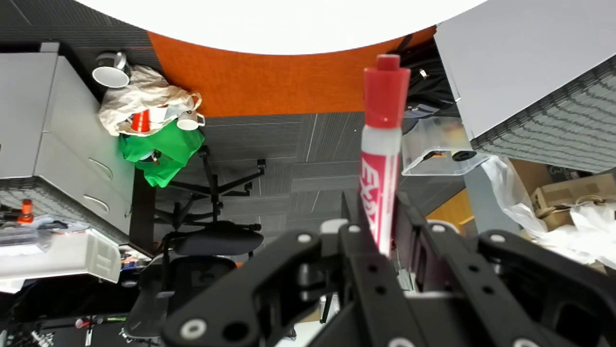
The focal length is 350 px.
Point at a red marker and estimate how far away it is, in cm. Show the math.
Location: (386, 77)
Opposite edges: (362, 152), (398, 156)
Span in pixels = √((398 − 362)² + (156 − 152)²) = 36 px
Real span ≈ 1.5 cm
Distance from the camera = focal length × real span ÷ span in pixels = 350 × 1.5 ÷ 36 = 14.6 cm
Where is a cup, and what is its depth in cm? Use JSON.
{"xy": [191, 119], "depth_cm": 169.3}
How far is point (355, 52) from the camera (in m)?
1.506
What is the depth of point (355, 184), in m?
3.090
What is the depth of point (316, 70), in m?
1.589
